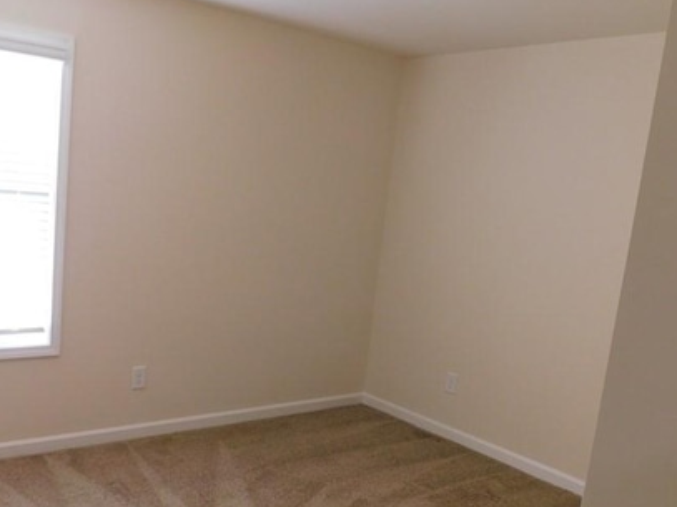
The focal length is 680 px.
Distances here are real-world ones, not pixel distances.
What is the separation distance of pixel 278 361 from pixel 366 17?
2084 mm

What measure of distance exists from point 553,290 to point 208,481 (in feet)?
7.00

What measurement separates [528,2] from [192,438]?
2.80 m

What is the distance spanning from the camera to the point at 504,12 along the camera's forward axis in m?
3.44

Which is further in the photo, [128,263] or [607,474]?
[128,263]

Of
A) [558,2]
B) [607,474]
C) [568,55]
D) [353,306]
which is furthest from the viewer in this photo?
[353,306]

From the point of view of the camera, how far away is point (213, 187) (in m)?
3.85

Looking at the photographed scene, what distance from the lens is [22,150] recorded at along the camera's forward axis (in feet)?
10.4

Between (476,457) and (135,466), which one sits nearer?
(135,466)

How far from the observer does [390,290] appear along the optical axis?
4729mm

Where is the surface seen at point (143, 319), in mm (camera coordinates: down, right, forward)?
(364, -1068, 3649)

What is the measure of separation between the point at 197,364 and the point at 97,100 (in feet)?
5.15

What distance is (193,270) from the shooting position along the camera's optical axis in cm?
382

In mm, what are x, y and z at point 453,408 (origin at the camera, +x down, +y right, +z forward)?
(978, 715, 4345)

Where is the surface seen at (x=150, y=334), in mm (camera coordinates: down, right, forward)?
(452, -1044, 3689)

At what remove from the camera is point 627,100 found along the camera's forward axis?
366 cm

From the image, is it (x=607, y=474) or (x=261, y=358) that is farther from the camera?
(x=261, y=358)

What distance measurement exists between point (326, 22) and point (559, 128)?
4.56 feet

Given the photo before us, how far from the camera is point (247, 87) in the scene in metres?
3.90

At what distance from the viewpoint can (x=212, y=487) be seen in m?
3.21

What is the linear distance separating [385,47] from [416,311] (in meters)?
1.68

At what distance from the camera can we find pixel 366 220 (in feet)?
15.3

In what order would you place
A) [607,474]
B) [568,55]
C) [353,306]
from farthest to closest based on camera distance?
1. [353,306]
2. [568,55]
3. [607,474]
